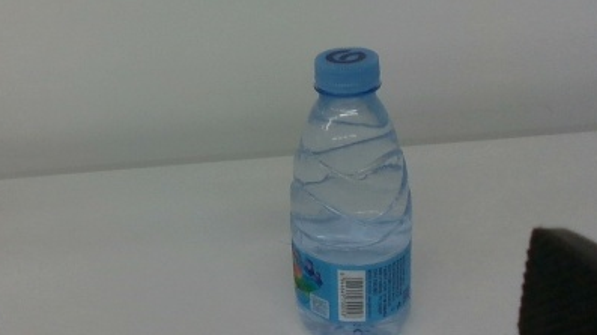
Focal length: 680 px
Relative to the gripper, the blue cap near x=345, y=65 is on the right.
Measured against the claw, the bottle near x=351, y=223 lies right.
